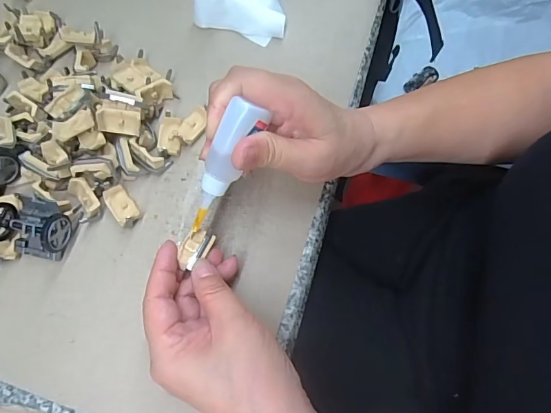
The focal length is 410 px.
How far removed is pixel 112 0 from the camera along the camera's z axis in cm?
39.4

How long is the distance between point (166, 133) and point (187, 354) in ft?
0.588

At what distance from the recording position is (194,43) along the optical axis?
0.369 meters

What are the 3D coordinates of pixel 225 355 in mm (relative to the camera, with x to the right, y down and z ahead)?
(-27, 80, 222)

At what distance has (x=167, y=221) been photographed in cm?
31.2

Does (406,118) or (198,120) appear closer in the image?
(406,118)

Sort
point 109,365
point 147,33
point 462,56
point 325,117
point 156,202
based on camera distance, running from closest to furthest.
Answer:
point 325,117
point 109,365
point 156,202
point 147,33
point 462,56

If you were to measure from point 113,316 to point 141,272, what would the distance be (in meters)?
0.035

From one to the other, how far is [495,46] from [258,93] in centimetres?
62.6

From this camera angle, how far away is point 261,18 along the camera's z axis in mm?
358

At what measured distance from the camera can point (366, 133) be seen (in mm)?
280

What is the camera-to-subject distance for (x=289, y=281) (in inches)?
11.77

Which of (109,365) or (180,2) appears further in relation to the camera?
(180,2)

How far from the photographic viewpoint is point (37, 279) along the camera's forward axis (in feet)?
0.988

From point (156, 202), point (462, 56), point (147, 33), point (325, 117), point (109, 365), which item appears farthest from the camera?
point (462, 56)

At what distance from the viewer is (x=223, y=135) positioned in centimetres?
23.7

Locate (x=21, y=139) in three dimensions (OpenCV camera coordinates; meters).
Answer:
(-0.197, -0.052, 0.321)

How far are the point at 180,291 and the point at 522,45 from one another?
709 mm

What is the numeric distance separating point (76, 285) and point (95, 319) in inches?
1.13

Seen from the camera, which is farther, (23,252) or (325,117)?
(23,252)

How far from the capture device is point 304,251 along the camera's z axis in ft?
0.999

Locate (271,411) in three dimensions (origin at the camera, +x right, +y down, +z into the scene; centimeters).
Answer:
(-0.2, 10.8, 21.8)

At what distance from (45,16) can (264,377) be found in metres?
0.365
